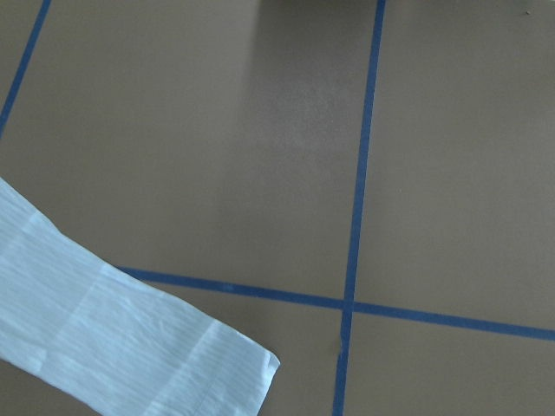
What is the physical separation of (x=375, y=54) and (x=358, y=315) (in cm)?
29.8

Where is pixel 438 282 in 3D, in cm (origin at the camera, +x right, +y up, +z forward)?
(16.0, -7.6, 40.2)

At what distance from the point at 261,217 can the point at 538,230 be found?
28.8cm

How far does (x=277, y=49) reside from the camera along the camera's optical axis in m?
0.470

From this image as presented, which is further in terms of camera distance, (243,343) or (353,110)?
(353,110)

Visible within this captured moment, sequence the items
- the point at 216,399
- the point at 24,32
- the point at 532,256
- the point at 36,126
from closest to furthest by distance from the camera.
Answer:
the point at 216,399 < the point at 532,256 < the point at 36,126 < the point at 24,32

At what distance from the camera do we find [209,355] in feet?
1.251

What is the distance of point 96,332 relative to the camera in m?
0.386

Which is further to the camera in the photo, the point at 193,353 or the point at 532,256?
the point at 532,256

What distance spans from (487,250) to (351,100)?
0.708 ft

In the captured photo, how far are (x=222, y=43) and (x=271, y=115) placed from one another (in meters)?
0.110

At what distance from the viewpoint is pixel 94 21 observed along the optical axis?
47.8cm

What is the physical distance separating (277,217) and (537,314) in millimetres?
275

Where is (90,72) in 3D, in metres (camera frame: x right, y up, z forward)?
(-0.216, 0.155, 0.460)

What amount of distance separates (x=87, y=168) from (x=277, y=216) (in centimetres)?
21.0

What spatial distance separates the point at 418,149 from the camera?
0.439 meters

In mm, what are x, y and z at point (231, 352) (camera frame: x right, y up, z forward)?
(-45, -139, 382)

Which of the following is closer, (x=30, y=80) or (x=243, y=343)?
(x=243, y=343)

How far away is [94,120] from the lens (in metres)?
0.445

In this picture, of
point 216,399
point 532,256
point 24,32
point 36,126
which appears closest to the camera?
point 216,399

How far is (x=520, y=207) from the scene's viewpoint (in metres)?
0.423

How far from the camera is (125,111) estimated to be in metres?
0.448

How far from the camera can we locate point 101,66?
46.2cm
